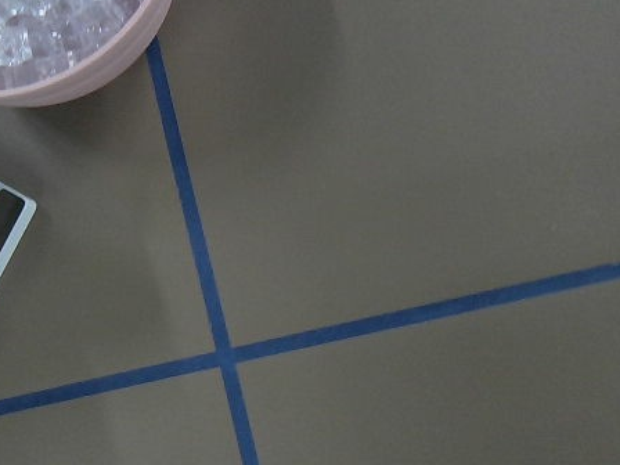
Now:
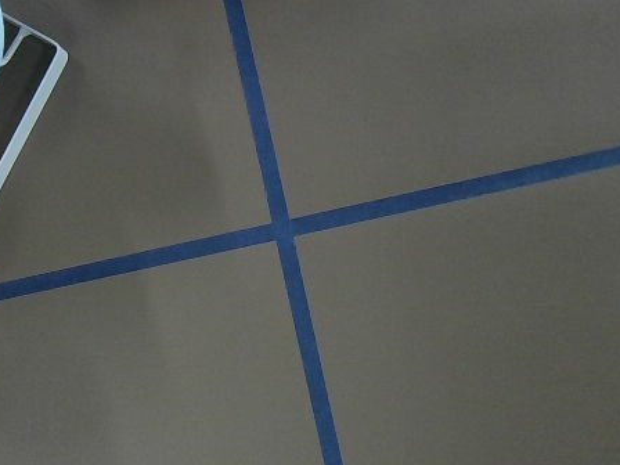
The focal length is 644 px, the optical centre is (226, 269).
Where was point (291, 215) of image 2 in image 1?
[233, 344]
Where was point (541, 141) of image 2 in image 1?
[453, 278]
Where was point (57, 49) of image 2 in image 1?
[25, 201]
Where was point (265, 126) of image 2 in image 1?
[207, 265]
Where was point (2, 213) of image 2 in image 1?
out of view
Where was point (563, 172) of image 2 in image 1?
[474, 305]
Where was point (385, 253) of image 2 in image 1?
[316, 379]
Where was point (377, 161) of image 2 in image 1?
[307, 296]
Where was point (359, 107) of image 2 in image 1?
[290, 248]
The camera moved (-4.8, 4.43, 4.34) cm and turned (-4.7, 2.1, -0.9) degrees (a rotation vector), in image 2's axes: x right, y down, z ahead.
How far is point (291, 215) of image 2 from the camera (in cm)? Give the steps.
In image 1: (233, 344)
Lens distortion: small
With the camera's turn undone = (233, 344) rotated by (4.7, -2.1, 0.9) degrees = (209, 291)
Shift in x = 209 - 291 = -82 px
Pixels from centre = 209 - 226 = -17 px
Depth = (focal length × move right - pixels from centre × move ahead) / shift = (644 × (-4.8) - (-17) × 4.34) / (-82) = (-3091.2 - (-73.78)) / (-82) = -3017.42 / (-82) = 36.8 cm
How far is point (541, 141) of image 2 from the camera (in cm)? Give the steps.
In image 1: (453, 278)
Lens distortion: small
With the camera's turn undone = (453, 278) rotated by (4.7, -2.1, 0.9) degrees = (427, 229)
Shift in x = 427 - 541 = -114 px
Pixels from centre = 427 - 226 = 201 px
Depth = (focal length × move right - pixels from centre × move ahead) / shift = (644 × (-4.8) - 201 × 4.34) / (-114) = (-3091.2 - 872.34) / (-114) = -3963.54 / (-114) = 34.8 cm
